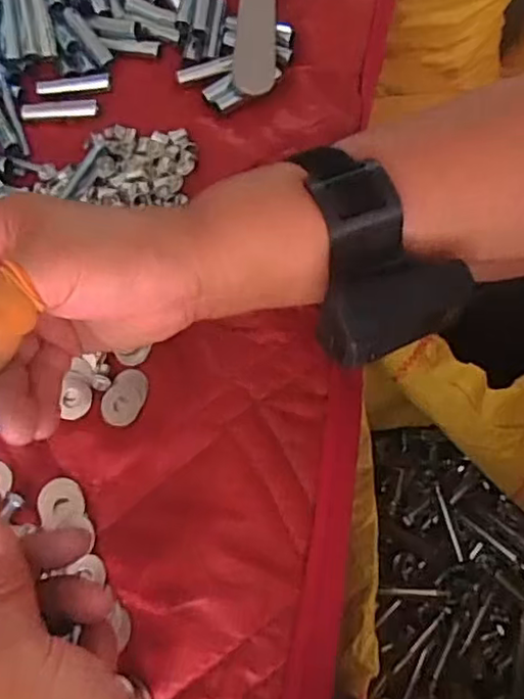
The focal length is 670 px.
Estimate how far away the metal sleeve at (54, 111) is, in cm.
41.8
